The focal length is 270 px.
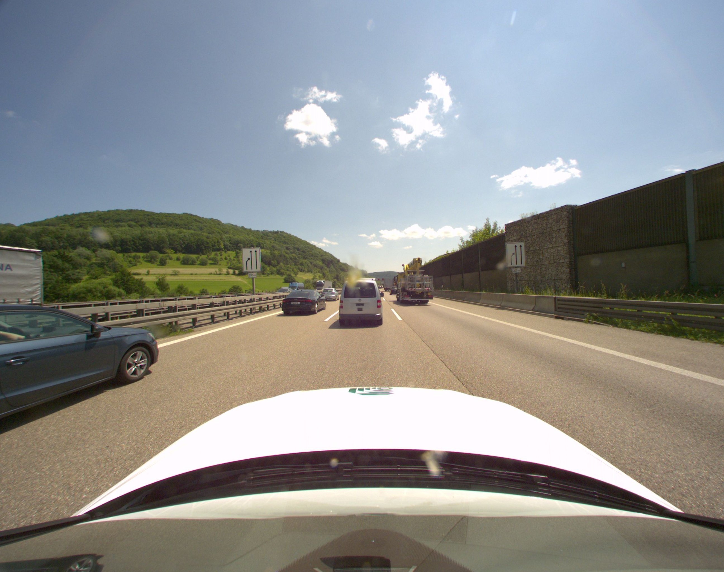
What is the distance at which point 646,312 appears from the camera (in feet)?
27.9

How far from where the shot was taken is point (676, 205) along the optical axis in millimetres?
11333

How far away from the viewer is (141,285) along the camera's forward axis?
233 ft

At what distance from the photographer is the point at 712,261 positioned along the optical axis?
10.4 metres

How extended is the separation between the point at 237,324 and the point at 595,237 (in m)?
18.7

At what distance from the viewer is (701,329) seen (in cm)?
718

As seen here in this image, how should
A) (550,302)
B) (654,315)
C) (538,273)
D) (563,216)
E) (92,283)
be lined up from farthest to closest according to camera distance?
(92,283)
(538,273)
(563,216)
(550,302)
(654,315)

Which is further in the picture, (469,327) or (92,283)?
(92,283)

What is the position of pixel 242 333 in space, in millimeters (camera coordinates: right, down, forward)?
(-4235, 1652, 9237)

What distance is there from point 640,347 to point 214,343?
34.9ft

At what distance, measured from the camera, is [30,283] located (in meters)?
14.8

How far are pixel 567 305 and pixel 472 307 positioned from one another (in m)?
6.83

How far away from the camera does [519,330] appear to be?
8744mm

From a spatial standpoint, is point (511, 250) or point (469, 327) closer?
point (469, 327)

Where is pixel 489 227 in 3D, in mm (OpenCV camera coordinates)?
(14056, -6401, 31074)

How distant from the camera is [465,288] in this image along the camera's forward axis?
29.6 metres

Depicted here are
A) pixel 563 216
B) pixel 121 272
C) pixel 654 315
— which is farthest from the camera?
pixel 121 272

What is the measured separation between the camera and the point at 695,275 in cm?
1092

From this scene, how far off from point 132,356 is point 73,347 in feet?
2.91

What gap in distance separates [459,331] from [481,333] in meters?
0.69

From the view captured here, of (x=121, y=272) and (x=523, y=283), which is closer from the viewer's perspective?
(x=523, y=283)

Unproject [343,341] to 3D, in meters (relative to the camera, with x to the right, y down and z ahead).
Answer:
(-0.65, 1.57, 7.50)

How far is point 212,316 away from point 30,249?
12.0 metres
